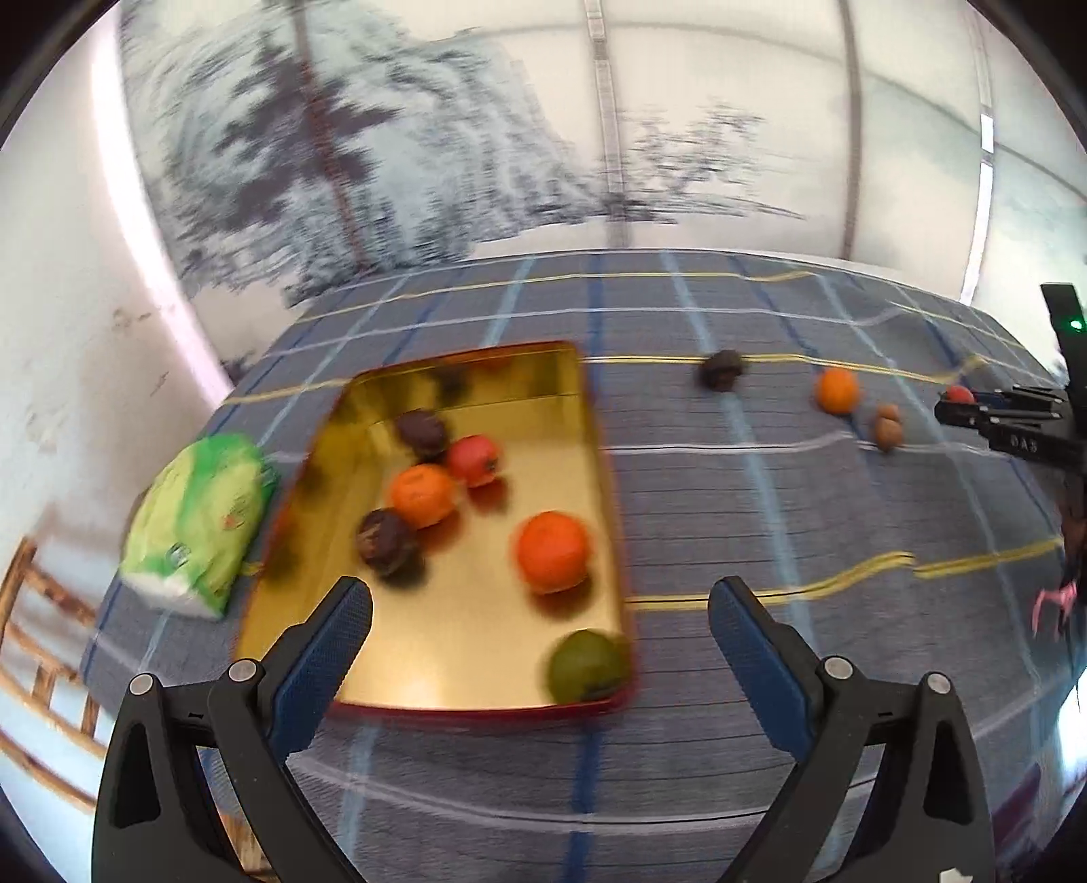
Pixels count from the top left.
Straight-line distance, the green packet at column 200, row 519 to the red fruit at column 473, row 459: 19 centimeters.
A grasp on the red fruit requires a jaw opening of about 3 centimeters.
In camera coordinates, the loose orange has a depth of 25 centimeters.
